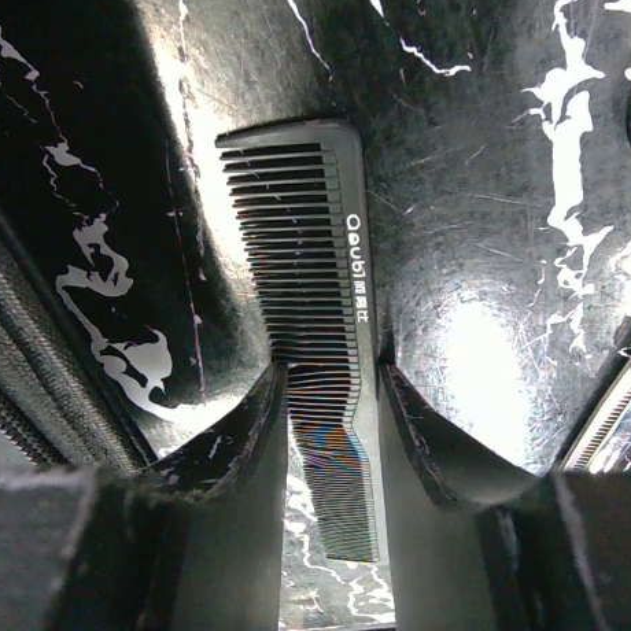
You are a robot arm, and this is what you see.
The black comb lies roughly 0.06m from the fingertips.
